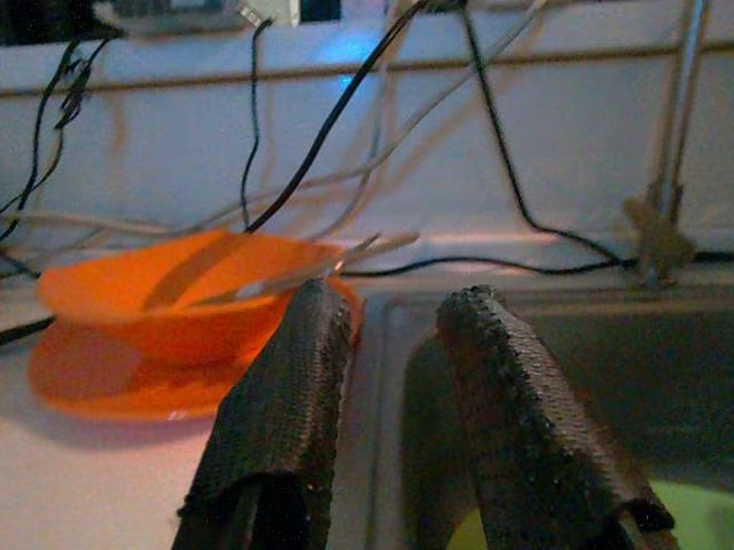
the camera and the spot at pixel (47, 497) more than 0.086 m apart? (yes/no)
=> yes
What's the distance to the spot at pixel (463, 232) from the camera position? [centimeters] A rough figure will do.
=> about 45 cm
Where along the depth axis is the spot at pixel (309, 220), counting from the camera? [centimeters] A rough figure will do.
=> about 46 cm
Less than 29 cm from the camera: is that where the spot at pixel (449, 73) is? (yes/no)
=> no
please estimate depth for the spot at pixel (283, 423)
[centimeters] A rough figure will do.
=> about 6 cm
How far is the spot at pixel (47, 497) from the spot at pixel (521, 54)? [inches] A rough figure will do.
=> about 17 in
